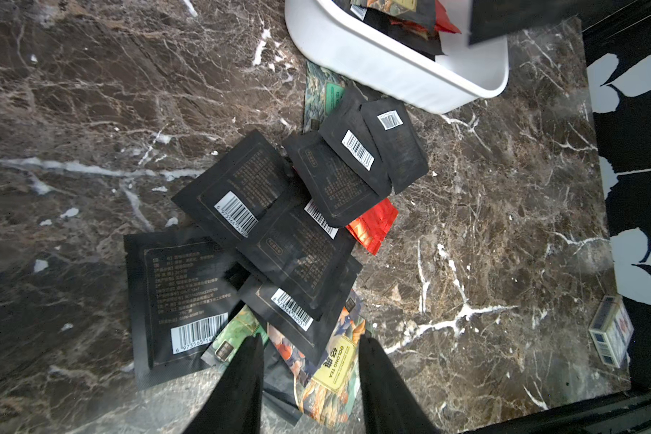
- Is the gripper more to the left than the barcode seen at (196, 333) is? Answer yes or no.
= No
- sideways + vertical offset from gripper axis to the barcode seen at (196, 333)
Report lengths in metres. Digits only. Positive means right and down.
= -0.081, 0.055
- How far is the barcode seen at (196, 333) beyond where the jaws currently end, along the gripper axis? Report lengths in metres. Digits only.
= 0.049
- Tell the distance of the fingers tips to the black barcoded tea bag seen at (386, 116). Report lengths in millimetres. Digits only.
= 222
